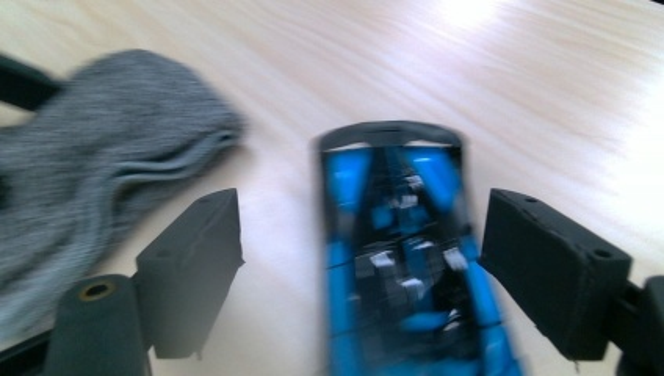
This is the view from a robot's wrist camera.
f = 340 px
In terms of depth, which comes first from the camera: pixel (276, 50) or pixel (395, 237)? -> pixel (395, 237)
How far away does pixel (628, 231) sit from the point where this was shot? Give it in inches. -> 6.5 inches
Would you say pixel (54, 276) is behind pixel (108, 108), depth-wise, from the camera's view? -> no
the depth at pixel (234, 295)? Give it in inches. -> 5.8 inches
At what distance from the camera does pixel (205, 127) appear? Give it in inches. -> 6.5 inches
